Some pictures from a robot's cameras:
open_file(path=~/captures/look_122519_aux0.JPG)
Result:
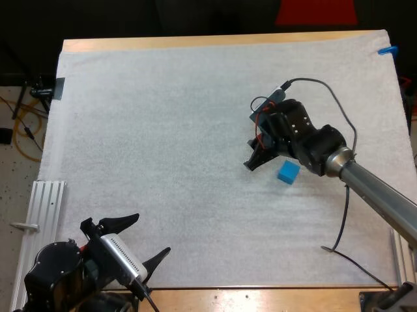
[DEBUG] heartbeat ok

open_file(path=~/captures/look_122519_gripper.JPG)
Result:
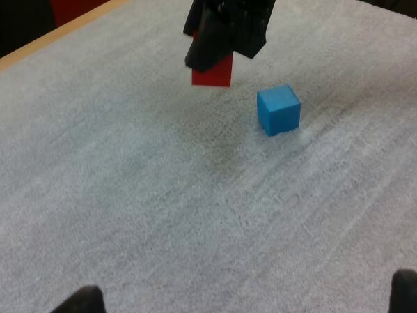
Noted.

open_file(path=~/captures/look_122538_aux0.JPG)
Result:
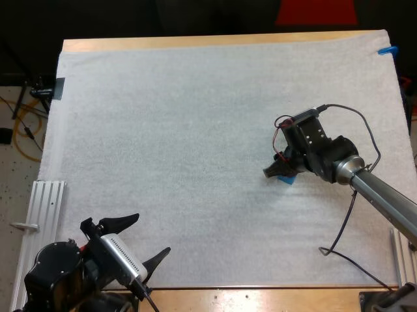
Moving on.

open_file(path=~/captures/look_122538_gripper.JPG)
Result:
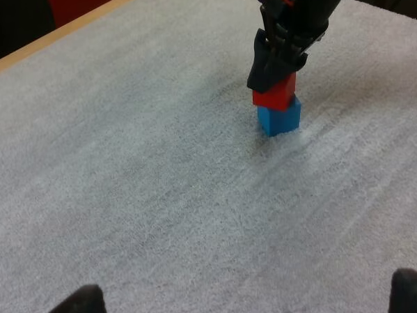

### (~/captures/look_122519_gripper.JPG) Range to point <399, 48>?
Roughly 526 mm

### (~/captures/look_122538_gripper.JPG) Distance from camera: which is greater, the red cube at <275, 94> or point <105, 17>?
Point <105, 17>

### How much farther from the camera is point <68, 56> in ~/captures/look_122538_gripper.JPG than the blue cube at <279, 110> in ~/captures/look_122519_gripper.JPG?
166 mm

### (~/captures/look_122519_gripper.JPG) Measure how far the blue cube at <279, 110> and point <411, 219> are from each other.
Roughly 157 mm

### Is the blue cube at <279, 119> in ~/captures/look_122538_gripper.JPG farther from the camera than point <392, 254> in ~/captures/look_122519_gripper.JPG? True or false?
True

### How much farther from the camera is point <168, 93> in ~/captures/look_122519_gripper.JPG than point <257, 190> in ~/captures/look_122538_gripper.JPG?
112 mm

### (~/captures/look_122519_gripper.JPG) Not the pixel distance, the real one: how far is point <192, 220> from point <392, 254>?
Roughly 177 mm

